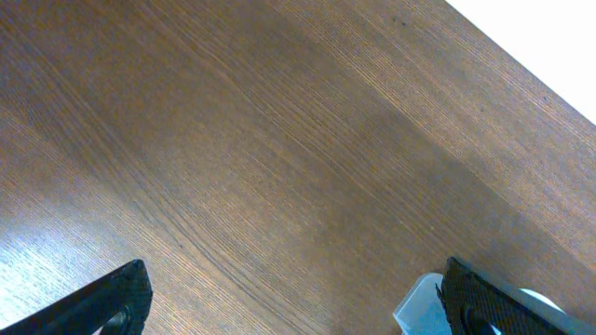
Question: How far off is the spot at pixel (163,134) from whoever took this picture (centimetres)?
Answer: Depth: 33.3 centimetres.

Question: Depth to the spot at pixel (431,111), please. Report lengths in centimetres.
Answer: About 35.5 centimetres.

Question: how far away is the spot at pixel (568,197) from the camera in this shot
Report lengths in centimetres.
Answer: Approximately 35.9 centimetres.

